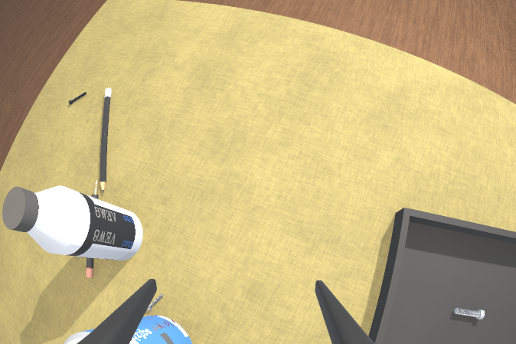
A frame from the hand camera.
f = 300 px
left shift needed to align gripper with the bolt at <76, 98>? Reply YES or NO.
YES

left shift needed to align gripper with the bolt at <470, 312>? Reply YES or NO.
NO

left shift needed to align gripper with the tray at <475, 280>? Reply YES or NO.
NO

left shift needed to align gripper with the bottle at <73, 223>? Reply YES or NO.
YES

